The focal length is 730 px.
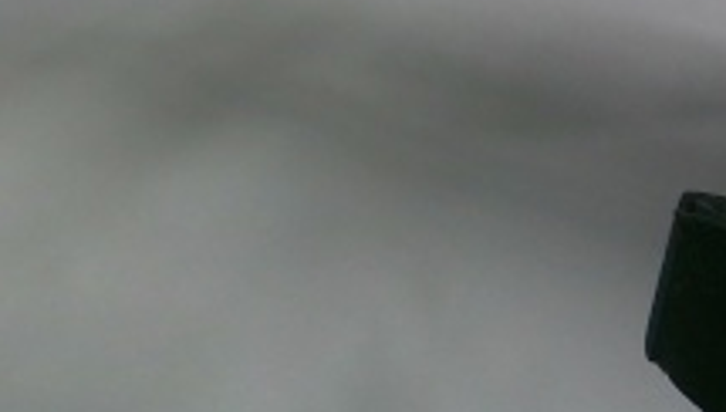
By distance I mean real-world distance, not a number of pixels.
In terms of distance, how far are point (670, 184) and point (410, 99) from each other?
0.093 meters

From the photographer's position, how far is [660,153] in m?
0.289

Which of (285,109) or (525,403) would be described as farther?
(285,109)

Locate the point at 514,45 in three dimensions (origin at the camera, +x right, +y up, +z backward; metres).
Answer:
(0.061, 0.067, -0.322)

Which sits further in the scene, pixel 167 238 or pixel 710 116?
pixel 710 116

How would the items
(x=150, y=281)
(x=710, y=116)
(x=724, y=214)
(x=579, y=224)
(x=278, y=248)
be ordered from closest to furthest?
(x=724, y=214) → (x=150, y=281) → (x=278, y=248) → (x=579, y=224) → (x=710, y=116)

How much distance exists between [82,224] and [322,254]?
0.223 feet

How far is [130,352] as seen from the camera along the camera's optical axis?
170mm

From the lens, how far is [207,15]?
0.284 m

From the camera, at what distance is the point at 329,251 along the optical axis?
0.211 meters

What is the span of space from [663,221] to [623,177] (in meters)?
0.021

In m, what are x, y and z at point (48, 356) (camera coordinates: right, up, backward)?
(-0.074, -0.036, -0.163)

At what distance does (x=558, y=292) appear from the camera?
0.224 m

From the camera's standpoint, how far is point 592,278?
0.760 ft

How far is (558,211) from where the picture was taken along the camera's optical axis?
0.251m

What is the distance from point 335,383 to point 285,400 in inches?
0.55

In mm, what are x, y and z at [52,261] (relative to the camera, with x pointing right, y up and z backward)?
(-82, -15, -182)

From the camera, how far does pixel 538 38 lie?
0.331 m

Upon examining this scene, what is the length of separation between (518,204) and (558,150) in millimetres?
38

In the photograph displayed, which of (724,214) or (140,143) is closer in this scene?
(724,214)

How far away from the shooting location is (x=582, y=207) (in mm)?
255

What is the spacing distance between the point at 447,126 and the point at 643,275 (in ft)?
0.256

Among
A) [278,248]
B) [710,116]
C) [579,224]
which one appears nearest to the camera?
[278,248]
